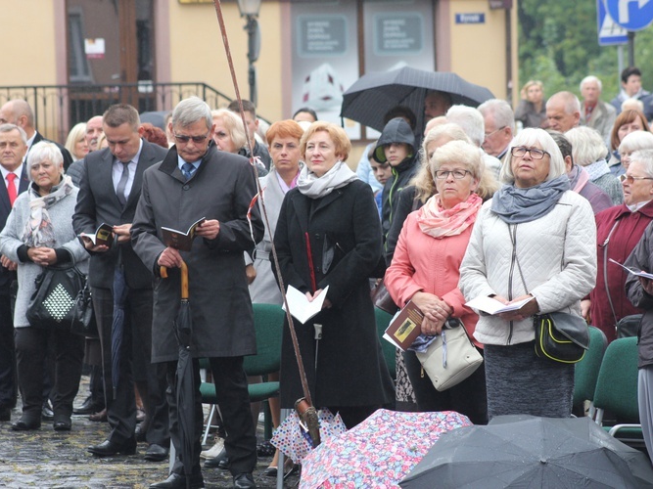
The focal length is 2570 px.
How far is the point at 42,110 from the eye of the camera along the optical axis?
4232 centimetres

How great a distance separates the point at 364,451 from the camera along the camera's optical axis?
10023 mm

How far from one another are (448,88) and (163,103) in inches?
855

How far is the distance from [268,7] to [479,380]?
102ft

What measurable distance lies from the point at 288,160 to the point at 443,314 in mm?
3682

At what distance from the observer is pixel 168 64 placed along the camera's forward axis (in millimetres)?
42943

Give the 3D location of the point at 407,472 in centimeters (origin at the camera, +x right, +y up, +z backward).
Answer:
(31, -87, -979)

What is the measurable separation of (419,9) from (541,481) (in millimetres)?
37070

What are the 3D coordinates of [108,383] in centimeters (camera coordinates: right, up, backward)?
(-145, -93, -1707)

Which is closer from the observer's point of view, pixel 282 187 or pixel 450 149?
pixel 450 149

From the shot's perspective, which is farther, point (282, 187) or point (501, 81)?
point (501, 81)

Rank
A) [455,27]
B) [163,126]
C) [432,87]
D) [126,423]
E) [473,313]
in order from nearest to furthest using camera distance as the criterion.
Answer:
[473,313] < [126,423] < [432,87] < [163,126] < [455,27]

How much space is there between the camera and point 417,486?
342 inches

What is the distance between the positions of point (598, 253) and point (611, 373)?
1.91 meters

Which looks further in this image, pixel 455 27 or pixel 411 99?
pixel 455 27

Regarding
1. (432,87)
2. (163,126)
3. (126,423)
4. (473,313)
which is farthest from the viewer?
(163,126)

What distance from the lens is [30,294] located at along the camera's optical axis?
18.0 meters

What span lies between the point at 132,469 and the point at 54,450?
1.27 metres

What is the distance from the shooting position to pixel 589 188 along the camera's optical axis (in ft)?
52.5

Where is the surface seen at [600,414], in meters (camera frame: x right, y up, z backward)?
(1.44, -0.89, -13.49)

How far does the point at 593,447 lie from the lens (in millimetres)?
8764

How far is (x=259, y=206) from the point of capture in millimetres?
15415

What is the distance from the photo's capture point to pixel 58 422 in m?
17.9
